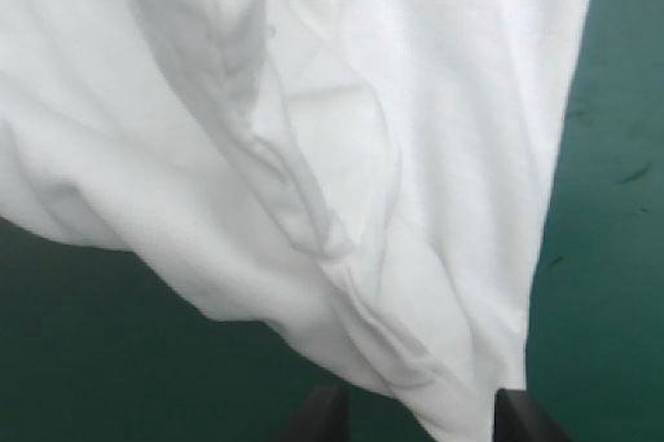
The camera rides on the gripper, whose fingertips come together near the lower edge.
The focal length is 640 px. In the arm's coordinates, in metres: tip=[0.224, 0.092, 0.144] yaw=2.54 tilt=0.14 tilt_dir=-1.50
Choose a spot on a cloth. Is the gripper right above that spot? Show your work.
Cloth: pixel (357, 186)
Going straight down, the gripper lands at: (429, 368)
Offset right in the picture ~ -0.018 m
Offset up in the picture ~ 0.042 m
Picture right, in the arm's axes = (cos(yaw), sin(yaw)) = (cos(2.54), sin(2.54)) = (-0.824, 0.566)
Picture up, in the arm's axes = (-sin(yaw), cos(yaw)) = (-0.566, -0.824)
Move = offset right * picture right + offset up * picture up = -0.018 * (-0.824, 0.566) + 0.042 * (-0.566, -0.824) = (-0.009, -0.045) m
Target = tip + move = (0.224, 0.092) + (-0.009, -0.045) = (0.215, 0.047) m
Distance to move = sqrt((-0.009)**2 + (-0.045)**2) = 0.046 m
Lined up (within 0.02 m)? 0.046 >= 0.02, so no
